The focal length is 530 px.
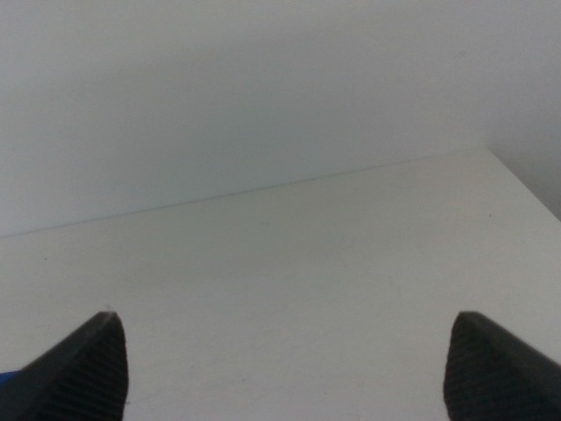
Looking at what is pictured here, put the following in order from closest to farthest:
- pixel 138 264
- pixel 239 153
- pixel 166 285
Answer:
1. pixel 166 285
2. pixel 138 264
3. pixel 239 153

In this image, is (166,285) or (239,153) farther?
(239,153)

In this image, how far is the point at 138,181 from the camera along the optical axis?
25.83 inches

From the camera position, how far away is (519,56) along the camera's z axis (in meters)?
0.594

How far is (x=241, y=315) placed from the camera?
43.6 cm

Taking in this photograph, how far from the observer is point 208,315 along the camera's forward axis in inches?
17.50

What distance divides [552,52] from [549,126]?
87 millimetres

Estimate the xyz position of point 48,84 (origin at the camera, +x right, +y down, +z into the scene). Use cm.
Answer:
(-26.4, -14.3, 59.4)

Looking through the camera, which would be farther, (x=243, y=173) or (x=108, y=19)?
(x=243, y=173)

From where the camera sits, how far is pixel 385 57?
0.591 meters

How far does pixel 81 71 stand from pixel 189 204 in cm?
19.6

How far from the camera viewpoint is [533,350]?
9.7 cm

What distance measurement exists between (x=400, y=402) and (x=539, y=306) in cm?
13.3

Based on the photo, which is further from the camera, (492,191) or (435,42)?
(435,42)

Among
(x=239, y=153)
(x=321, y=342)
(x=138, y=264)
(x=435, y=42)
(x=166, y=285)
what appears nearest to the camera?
(x=321, y=342)

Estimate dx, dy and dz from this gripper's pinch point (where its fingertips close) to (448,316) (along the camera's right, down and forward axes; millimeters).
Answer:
(121, 46, 275)

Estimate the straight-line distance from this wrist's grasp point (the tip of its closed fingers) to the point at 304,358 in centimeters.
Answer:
27.2

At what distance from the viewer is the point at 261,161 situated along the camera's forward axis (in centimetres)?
64.7

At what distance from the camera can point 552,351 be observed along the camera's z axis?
348mm

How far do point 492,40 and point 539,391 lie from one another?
57.5 centimetres

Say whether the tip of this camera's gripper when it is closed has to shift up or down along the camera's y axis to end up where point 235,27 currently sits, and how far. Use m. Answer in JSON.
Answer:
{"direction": "up", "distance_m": 0.229}

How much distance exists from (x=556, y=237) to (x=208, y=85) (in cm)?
38.3

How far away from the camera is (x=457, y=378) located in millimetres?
114

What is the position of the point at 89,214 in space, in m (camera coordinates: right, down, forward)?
(-0.247, 0.005, 0.677)

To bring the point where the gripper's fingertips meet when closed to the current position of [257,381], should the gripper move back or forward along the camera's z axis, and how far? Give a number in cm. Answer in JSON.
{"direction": "forward", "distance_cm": 24.8}

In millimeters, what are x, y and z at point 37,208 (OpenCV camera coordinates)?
(-312, -2, 671)

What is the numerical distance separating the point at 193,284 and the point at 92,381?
39.8cm
